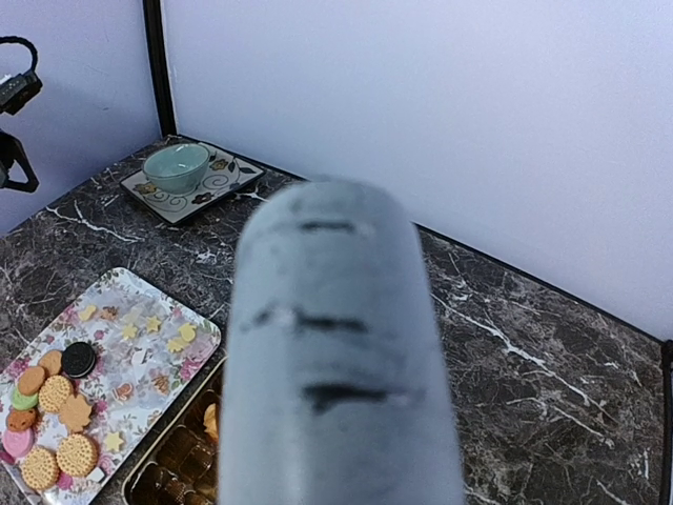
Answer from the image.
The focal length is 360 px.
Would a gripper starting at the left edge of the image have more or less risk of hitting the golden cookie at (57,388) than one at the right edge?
more
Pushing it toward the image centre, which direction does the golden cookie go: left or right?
right
